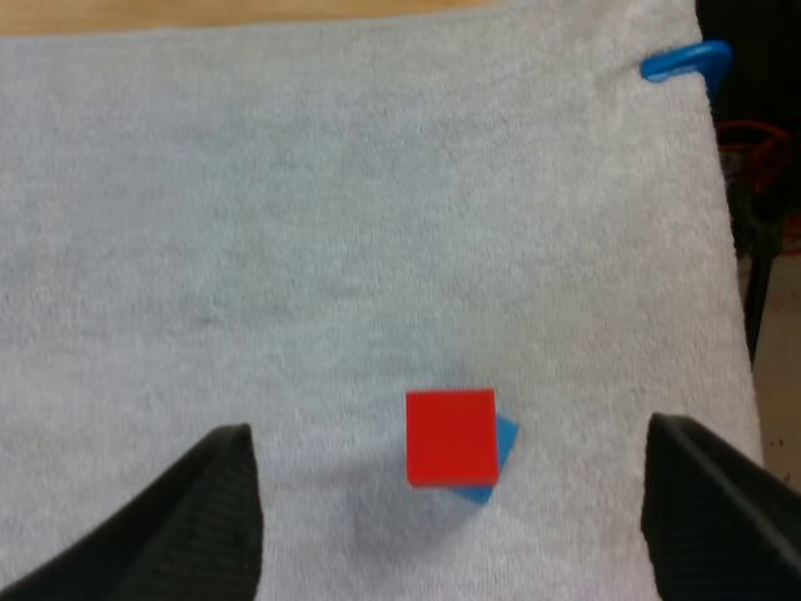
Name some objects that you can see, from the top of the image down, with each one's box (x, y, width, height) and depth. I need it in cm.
blue plastic clamp: [641, 40, 91, 59]; 45.2 cm
red cube: [407, 389, 92, 98]; 32.4 cm

